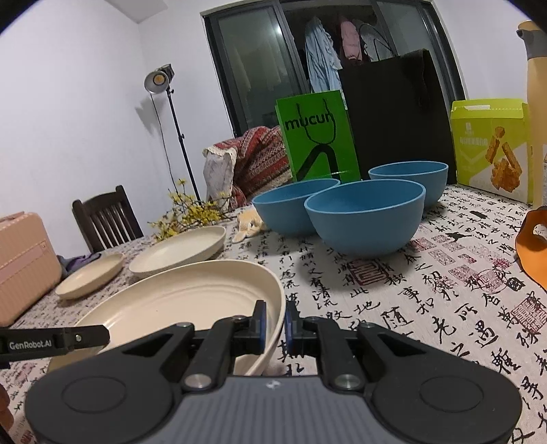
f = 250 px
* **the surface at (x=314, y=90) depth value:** 90.8 in
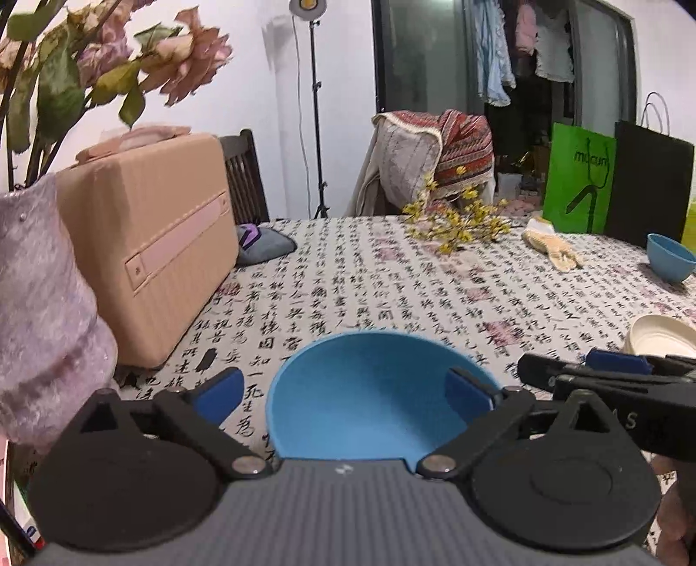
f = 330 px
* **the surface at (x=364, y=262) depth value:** 21.6 in
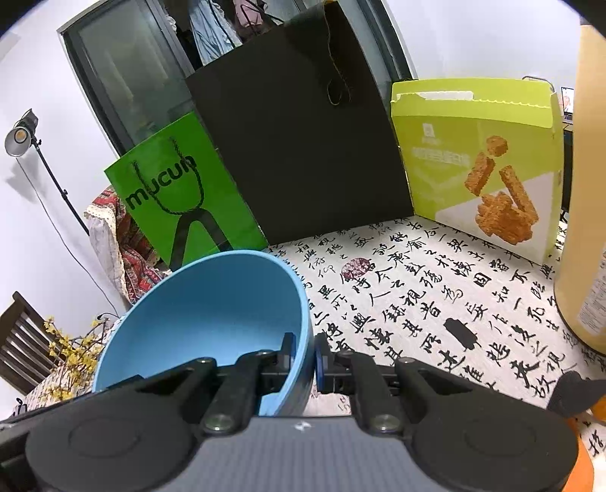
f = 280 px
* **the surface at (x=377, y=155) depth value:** 13.7 in
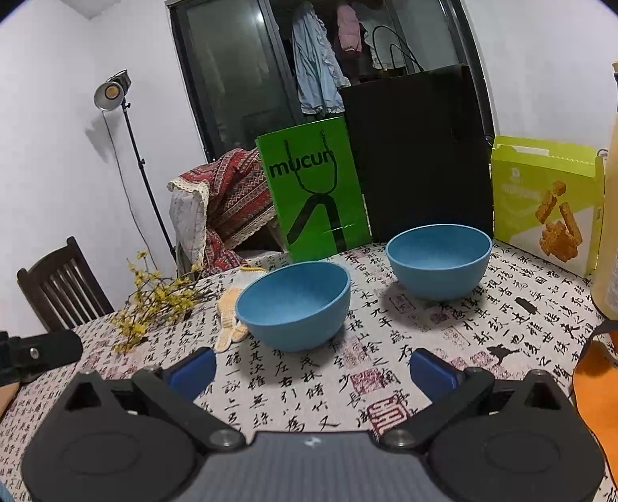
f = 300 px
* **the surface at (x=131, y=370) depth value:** 16.0 in
